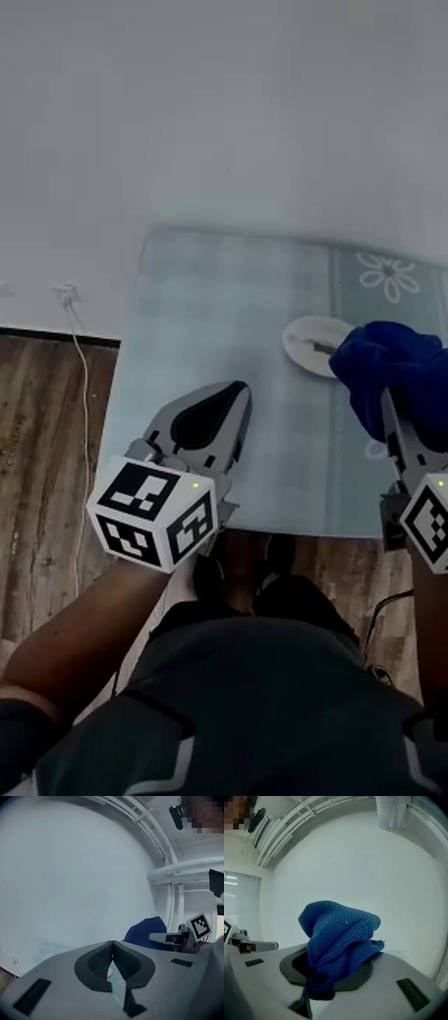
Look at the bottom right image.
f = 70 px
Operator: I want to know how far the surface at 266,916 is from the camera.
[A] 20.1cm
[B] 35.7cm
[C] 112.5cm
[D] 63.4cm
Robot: C
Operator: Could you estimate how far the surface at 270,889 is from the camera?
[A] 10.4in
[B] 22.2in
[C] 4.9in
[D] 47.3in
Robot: D
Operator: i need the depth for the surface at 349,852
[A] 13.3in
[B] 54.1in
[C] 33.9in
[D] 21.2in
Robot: D
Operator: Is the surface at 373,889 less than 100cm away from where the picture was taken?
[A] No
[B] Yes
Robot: B
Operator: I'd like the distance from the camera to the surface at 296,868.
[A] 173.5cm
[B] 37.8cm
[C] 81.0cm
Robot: C
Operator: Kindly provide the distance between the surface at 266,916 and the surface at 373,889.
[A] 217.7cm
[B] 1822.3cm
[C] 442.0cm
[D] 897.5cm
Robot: A
